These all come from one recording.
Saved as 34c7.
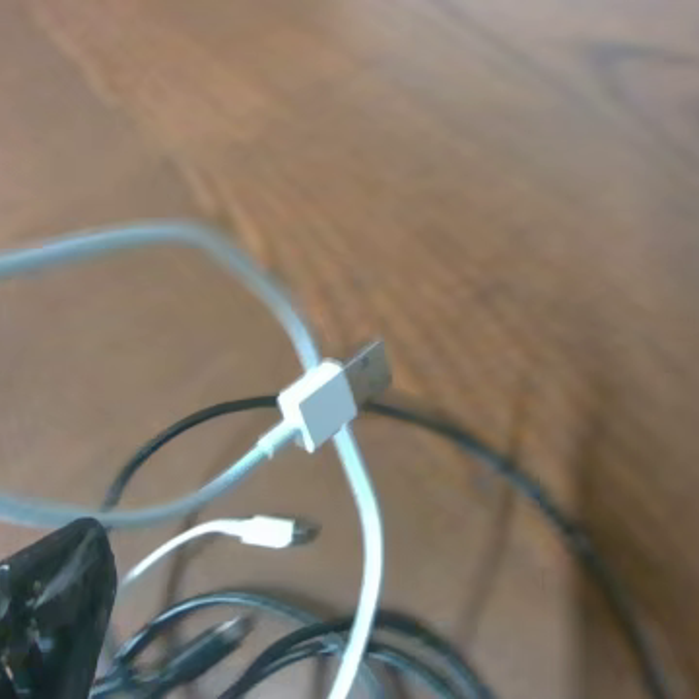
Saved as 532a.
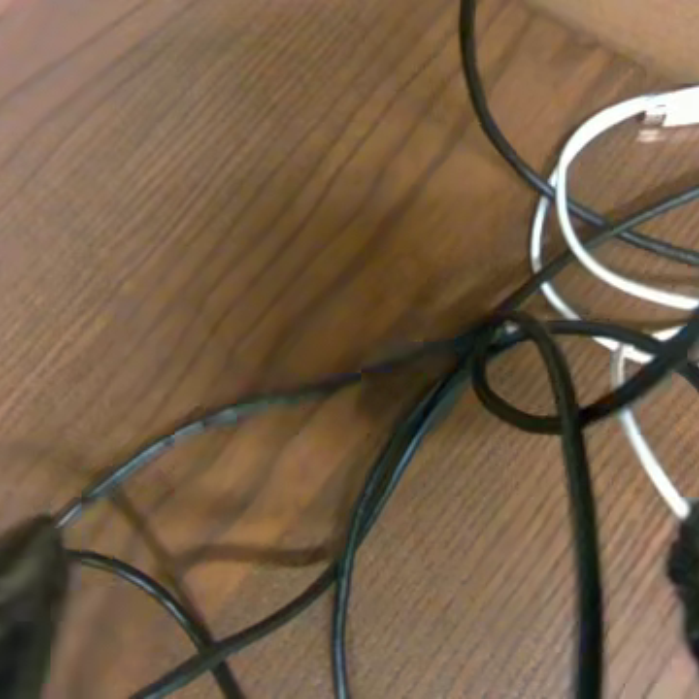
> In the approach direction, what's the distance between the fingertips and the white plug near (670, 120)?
18.5 cm
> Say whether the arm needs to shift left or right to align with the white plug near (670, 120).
right
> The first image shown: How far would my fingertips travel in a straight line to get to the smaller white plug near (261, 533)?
18.1 cm
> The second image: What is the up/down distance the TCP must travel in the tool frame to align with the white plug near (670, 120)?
5.0 cm up
